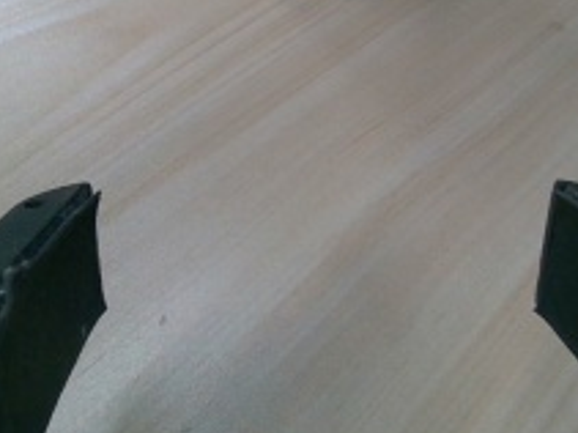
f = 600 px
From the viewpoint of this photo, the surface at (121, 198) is 15.3 centimetres away.
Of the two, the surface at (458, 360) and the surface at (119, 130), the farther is the surface at (119, 130).
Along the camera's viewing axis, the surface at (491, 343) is 14.6 centimetres out.
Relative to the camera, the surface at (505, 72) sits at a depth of 19.9 centimetres.
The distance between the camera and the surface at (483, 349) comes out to 14.4 centimetres.
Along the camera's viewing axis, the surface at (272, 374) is 13.4 centimetres out.
